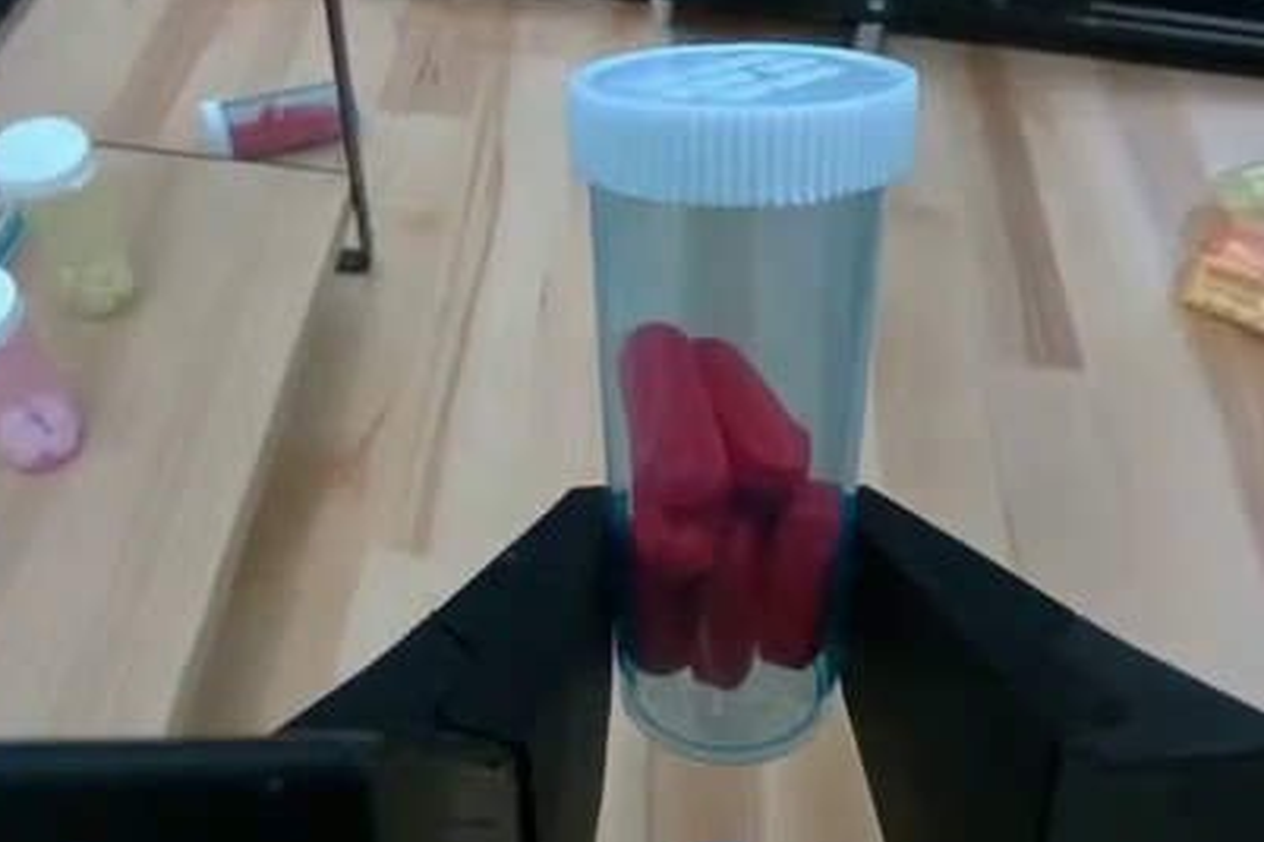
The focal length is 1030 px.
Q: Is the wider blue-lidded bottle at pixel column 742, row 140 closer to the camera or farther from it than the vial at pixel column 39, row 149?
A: Closer
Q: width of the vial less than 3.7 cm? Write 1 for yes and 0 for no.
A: 1
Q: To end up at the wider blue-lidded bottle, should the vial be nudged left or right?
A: Right
